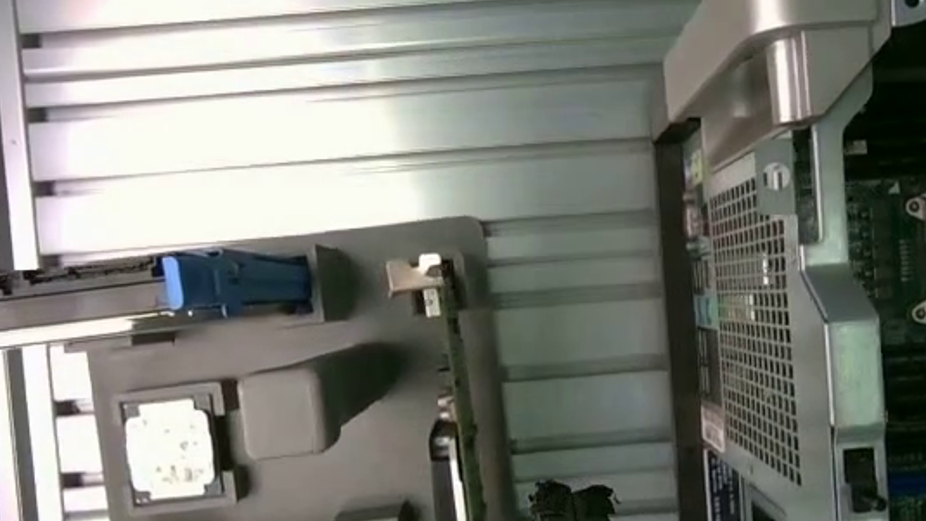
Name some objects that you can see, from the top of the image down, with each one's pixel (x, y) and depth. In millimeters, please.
gray square block: [286, 412]; 225 mm
CPU processor: [177, 457]; 349 mm

